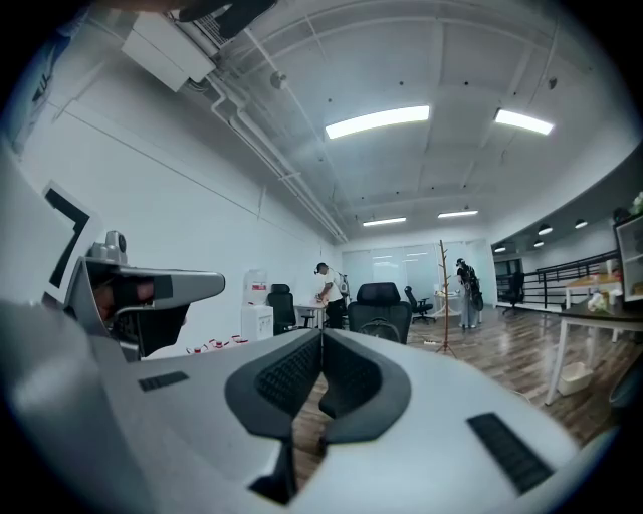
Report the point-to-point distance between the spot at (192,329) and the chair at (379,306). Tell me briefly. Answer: The distance of the spot at (192,329) from the chair at (379,306) is about 170 cm.
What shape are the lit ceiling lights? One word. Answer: Rectangular
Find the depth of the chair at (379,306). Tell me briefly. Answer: The chair at (379,306) has a depth from the camera of 112 cm.
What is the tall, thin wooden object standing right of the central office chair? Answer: A coat stand
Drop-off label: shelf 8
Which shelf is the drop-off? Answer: The drop-off is shelf 8.
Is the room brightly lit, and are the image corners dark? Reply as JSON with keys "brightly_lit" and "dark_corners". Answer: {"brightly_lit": true, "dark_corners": true}
